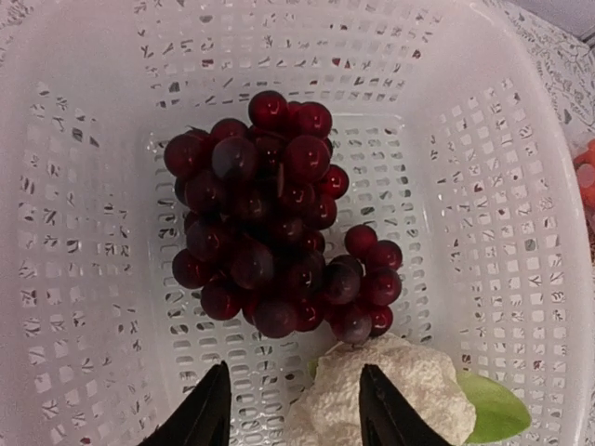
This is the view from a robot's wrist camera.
Are the gripper fingertips closer than 7.6 centimetres to the basket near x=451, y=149? Answer: No
